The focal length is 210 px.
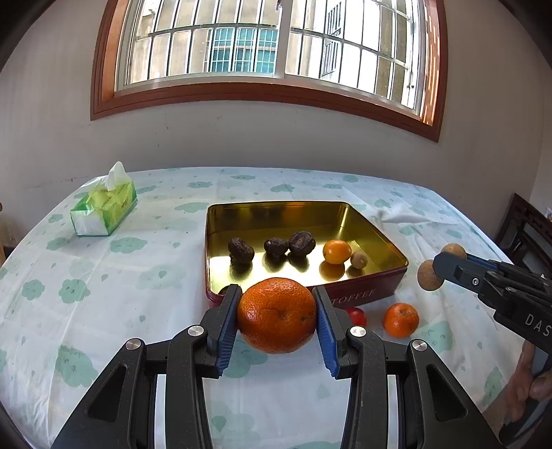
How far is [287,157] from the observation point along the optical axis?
0.755 metres

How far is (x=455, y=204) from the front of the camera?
96.0cm

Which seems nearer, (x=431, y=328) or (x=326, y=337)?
(x=326, y=337)

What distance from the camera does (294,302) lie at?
0.096m

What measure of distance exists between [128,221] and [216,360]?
374 millimetres

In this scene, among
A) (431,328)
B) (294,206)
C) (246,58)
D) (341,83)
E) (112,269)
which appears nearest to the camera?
(431,328)

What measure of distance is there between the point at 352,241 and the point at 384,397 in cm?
31.9

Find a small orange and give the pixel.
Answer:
(401, 320)

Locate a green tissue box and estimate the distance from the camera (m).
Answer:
[104,209], 0.275 m

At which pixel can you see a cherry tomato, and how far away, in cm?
(356, 315), 18.5 cm

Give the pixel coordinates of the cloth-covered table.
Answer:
(100, 295)

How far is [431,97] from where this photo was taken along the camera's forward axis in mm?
673

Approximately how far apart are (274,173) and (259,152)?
0.166 m

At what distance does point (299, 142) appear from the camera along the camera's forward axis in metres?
0.732

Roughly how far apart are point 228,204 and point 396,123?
2.617ft

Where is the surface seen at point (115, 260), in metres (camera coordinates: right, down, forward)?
(-0.234, 0.049, 0.245)

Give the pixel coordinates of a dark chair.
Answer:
[526, 235]

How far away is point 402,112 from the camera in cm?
75.5

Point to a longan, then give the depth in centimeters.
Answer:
(359, 259), 27.3 centimeters

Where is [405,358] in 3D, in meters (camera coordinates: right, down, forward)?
(0.051, 0.051, 0.060)

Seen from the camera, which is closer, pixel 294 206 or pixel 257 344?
pixel 257 344

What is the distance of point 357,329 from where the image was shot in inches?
3.01

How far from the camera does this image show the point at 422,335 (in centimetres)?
18.4
